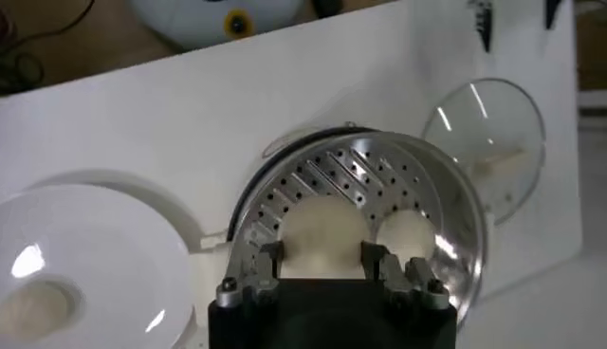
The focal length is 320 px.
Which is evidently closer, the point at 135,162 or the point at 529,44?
the point at 135,162

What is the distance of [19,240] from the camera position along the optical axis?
16.73 inches

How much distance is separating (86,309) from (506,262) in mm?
779

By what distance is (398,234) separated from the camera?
38.4 cm

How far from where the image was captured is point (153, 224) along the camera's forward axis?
0.457 m

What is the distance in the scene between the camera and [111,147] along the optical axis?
442 millimetres

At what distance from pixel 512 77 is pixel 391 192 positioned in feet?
1.324

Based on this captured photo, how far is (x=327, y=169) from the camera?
371mm

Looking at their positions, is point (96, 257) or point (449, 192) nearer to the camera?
point (449, 192)

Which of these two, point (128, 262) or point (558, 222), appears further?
point (558, 222)

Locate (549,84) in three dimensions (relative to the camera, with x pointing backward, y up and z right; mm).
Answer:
(-617, 185, 481)

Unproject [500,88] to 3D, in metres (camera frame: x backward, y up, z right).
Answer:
(-0.591, 0.169, 0.366)

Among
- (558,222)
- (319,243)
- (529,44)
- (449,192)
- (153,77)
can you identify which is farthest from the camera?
(558,222)

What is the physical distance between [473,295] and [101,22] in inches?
44.23

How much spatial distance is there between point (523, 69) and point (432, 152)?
0.429 m

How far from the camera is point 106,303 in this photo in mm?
470

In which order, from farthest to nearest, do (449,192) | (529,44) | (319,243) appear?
(529,44) → (449,192) → (319,243)

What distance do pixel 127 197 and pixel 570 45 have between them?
2.754ft

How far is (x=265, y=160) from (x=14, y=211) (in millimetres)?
338

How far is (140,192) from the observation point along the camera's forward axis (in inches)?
18.17

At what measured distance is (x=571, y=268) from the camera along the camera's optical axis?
0.680 metres

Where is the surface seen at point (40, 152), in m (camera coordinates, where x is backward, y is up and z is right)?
(-0.421, 0.035, -0.360)

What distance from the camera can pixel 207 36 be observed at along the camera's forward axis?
0.906 m
